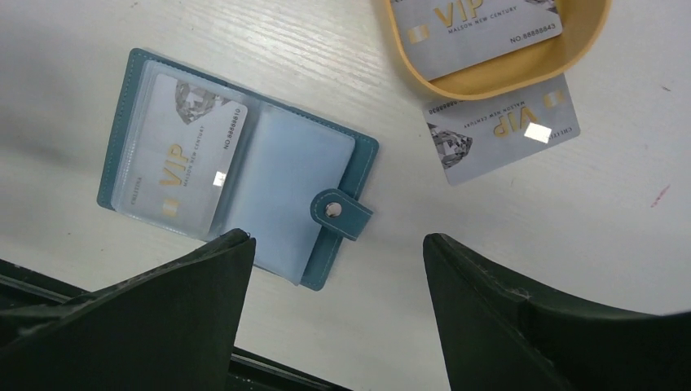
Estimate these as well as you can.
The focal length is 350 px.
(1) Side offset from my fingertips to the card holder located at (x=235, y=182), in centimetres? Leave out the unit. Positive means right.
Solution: -6.2
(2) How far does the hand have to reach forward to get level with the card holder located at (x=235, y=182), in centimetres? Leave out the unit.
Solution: 6.0
